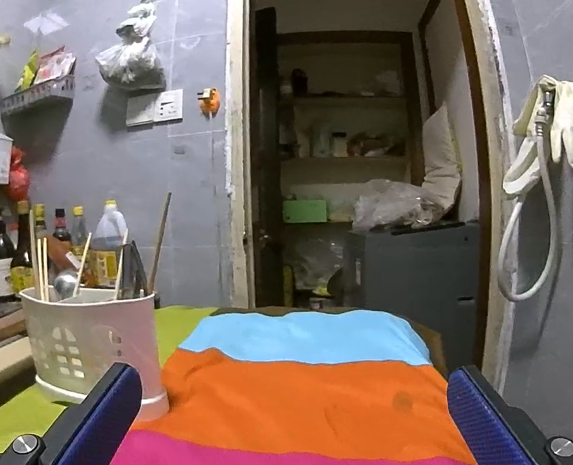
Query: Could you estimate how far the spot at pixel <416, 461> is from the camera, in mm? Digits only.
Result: 235
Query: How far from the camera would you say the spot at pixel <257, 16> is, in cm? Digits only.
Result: 166.0
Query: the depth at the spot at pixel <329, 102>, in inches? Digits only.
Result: 85.0
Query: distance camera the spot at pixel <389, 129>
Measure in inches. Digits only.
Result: 83.8
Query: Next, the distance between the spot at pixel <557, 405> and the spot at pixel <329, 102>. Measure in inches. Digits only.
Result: 77.8
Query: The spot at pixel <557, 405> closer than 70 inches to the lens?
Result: yep
